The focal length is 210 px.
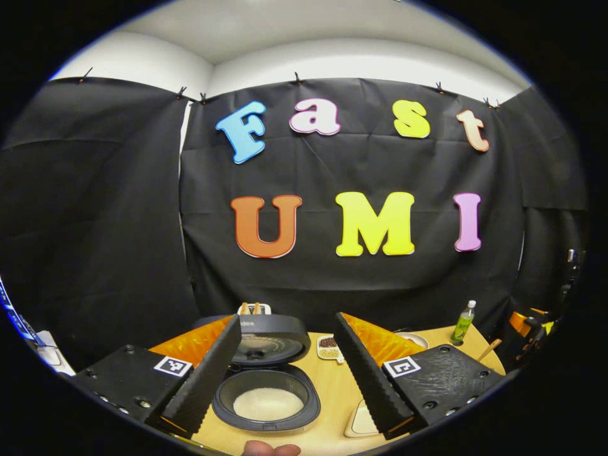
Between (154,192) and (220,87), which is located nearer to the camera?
(154,192)

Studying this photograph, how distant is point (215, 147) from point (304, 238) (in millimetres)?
650

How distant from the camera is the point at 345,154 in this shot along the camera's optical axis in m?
0.775

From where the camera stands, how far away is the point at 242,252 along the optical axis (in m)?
0.835

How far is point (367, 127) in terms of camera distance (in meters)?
0.752

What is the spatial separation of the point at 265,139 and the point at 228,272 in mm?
689

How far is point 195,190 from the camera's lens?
83.7 centimetres

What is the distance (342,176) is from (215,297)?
2.808ft

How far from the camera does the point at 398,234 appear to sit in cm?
76.0

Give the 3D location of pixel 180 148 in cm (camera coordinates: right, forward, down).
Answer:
(-60.9, 79.6, -45.5)

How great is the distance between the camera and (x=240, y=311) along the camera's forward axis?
59.0 cm

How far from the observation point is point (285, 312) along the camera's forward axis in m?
0.810

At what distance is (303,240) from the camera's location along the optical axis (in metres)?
0.811

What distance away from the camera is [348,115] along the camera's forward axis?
758 mm

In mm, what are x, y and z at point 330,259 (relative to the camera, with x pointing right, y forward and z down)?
(109, 801, 146)

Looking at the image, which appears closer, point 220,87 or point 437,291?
point 437,291

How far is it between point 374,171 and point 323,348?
785mm

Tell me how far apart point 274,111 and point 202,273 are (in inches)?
36.78

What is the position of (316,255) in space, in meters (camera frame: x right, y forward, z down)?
(0.053, 0.806, 0.126)

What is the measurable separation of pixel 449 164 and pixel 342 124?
1.690 feet

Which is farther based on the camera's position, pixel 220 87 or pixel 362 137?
pixel 220 87
